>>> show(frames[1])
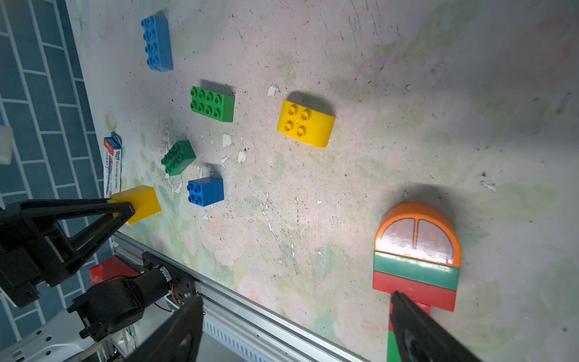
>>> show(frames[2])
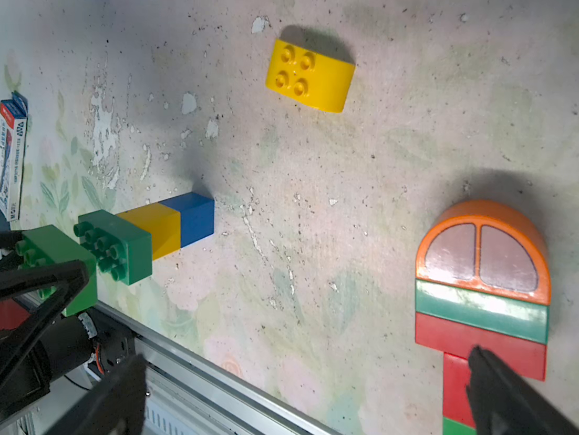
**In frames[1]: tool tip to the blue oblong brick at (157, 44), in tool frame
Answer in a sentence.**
To land the fingertips on the blue oblong brick at (157, 44), translate the gripper 207 mm to the left, 131 mm up and 302 mm forward.

